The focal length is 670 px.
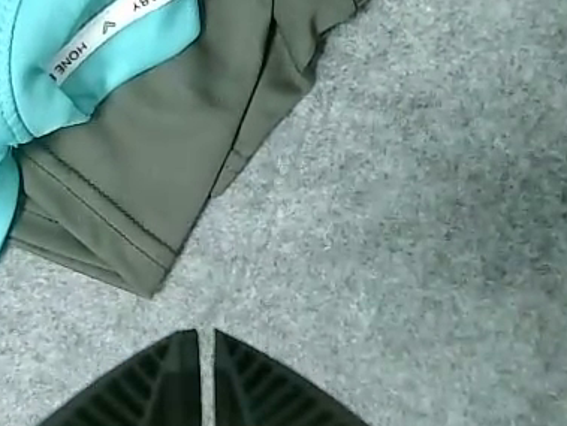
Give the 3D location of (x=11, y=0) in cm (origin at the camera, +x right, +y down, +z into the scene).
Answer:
(-8.1, -6.3, 20.0)

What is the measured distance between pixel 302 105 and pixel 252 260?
5.9 centimetres

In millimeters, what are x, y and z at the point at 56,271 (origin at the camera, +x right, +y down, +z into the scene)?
(-85, 22, 247)

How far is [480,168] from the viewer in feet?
0.79

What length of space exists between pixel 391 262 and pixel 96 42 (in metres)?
0.13

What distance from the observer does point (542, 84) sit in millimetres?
240

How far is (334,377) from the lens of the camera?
24.0 cm

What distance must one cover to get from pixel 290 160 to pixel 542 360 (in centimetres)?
11.1

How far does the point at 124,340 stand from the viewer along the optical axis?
0.805ft

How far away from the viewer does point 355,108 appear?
0.24 meters

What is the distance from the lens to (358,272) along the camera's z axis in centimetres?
24.1

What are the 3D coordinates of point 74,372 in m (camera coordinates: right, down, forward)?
(-0.078, 0.060, 0.246)

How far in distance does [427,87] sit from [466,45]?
19 millimetres

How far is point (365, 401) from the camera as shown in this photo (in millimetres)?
239

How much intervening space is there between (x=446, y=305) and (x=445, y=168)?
4.8cm

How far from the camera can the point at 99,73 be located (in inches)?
9.22

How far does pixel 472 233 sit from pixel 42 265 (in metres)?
0.16

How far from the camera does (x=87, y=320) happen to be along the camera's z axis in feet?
0.81
